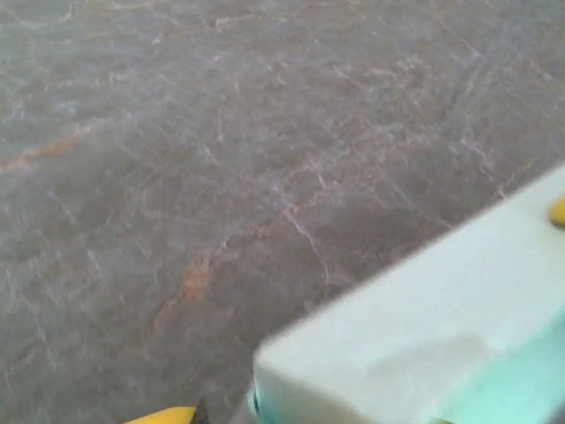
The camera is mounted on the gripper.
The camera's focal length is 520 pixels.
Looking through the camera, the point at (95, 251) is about 22.2 centimeters away.
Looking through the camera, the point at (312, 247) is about 25.2 centimeters away.
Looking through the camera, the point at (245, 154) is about 28.3 centimeters away.
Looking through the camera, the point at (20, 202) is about 22.9 centimeters away.
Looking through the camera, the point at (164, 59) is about 31.9 centimeters away.
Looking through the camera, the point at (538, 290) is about 9.9 centimeters away.
